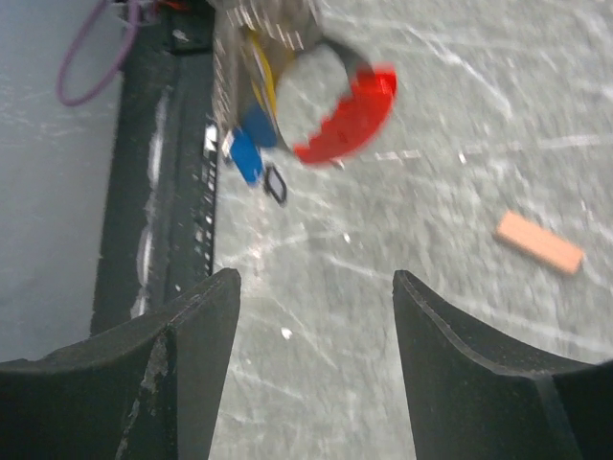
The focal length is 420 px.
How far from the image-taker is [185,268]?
421 millimetres

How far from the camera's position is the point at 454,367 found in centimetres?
7.4

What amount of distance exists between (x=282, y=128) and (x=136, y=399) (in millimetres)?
406

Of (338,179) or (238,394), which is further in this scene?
(338,179)

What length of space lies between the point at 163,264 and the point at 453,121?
1.090 feet

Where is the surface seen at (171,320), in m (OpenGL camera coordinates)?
(-0.031, -0.021, -0.097)

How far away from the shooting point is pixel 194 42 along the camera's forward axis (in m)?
0.498

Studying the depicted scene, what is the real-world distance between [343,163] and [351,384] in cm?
21.6

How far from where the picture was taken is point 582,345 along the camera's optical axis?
1.131ft

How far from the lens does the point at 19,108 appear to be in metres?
0.514

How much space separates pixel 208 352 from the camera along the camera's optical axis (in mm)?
115

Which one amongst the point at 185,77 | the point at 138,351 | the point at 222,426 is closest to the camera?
the point at 138,351

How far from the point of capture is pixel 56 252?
0.446 m

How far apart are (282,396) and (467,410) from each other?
12.99 inches

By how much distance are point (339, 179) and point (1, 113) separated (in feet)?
1.380

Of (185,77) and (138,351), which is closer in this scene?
(138,351)

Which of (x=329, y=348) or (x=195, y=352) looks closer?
(x=195, y=352)

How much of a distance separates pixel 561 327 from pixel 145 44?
54.7cm

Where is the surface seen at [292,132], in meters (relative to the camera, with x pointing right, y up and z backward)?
(-0.015, 0.105, -0.452)

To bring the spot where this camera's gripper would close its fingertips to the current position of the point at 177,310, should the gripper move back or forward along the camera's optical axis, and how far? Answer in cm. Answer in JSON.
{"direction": "back", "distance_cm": 4.4}

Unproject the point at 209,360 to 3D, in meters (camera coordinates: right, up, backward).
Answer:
(-0.027, -0.036, -0.117)

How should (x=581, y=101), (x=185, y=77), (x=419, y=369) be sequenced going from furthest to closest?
(x=185, y=77)
(x=581, y=101)
(x=419, y=369)

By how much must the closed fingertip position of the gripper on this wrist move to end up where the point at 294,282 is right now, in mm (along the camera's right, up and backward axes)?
(-14, -32, -252)

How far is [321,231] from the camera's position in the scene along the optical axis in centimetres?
41.3

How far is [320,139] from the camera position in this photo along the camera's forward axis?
26.3 centimetres

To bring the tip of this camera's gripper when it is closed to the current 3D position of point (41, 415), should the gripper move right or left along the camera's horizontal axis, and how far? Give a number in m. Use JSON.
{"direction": "left", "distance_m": 0.035}

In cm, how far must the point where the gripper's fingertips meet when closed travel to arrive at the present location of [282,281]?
25.7
